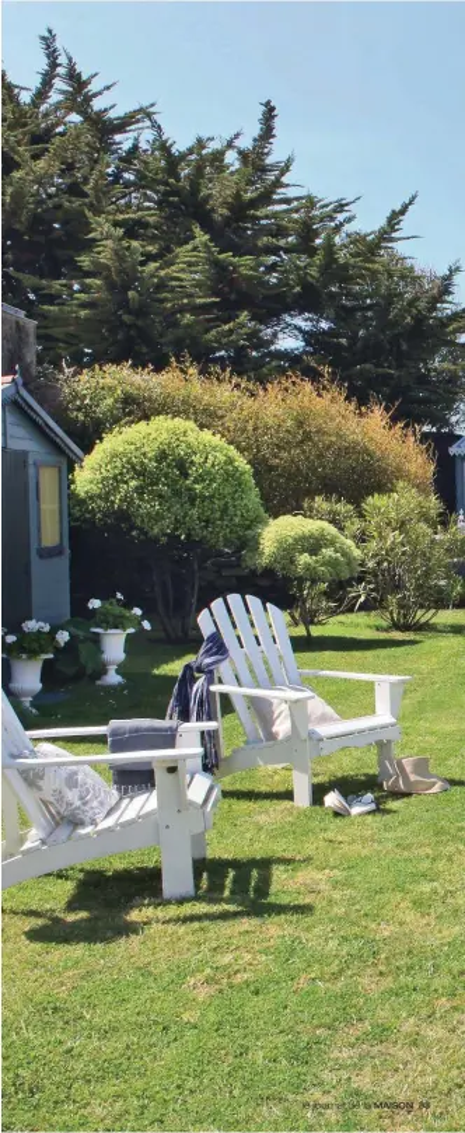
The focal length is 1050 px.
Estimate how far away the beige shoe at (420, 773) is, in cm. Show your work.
Opposite edges: (383, 786), (449, 784)
Physical size across the line of sight ≈ 34.7 cm
Size in the image = √((449 − 383)² + (786 − 784)²) = 66 px
Distance from the camera = focal length × physical size / size in the image = 1050 × 34.7 / 66 = 552.0 cm
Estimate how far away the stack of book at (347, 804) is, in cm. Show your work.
Opposite edges: (323, 801), (377, 806)
Physical size across the line of sight ≈ 26.5 cm
Size in the image = √((377 − 323)² + (806 − 801)²) = 54 px
Distance from the camera = focal length × physical size / size in the image = 1050 × 26.5 / 54 = 515.3 cm
